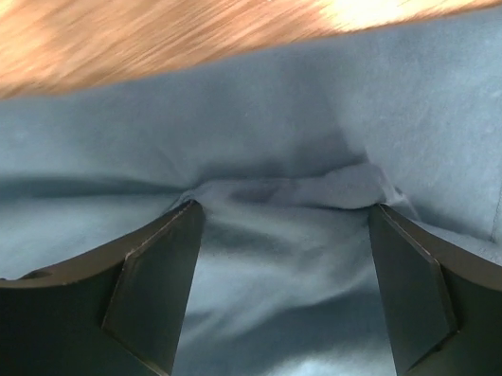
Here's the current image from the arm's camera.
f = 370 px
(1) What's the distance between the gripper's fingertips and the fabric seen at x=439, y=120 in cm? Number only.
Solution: 7.1
